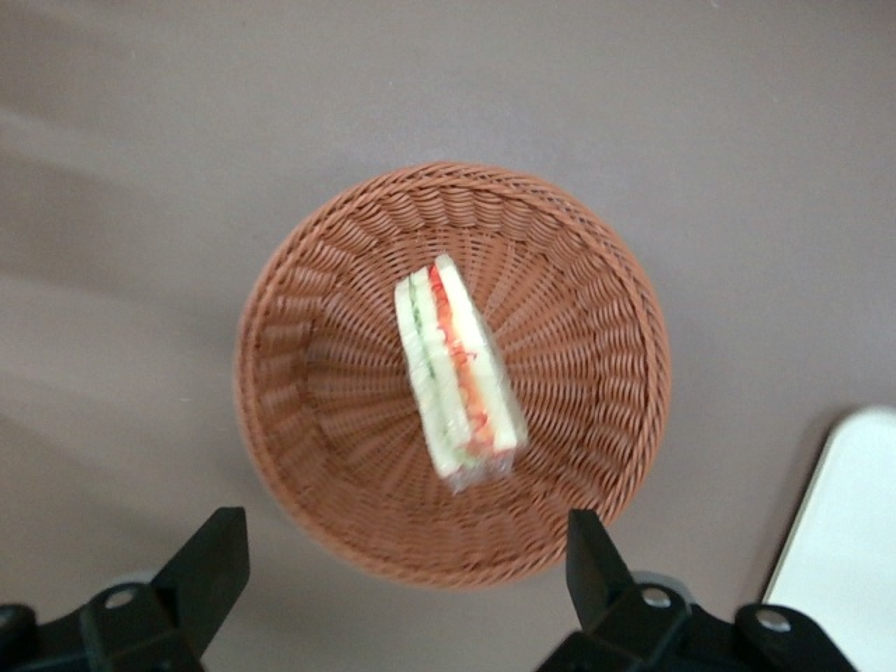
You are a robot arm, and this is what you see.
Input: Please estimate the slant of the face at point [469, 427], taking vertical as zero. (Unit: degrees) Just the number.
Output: 56
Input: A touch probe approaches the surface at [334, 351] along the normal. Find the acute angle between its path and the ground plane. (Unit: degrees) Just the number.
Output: 88
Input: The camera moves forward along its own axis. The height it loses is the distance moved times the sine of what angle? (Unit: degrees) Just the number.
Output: 82
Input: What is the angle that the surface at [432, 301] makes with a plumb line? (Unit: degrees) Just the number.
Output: 36
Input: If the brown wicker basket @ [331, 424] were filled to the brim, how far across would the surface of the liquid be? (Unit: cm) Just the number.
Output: 27.3
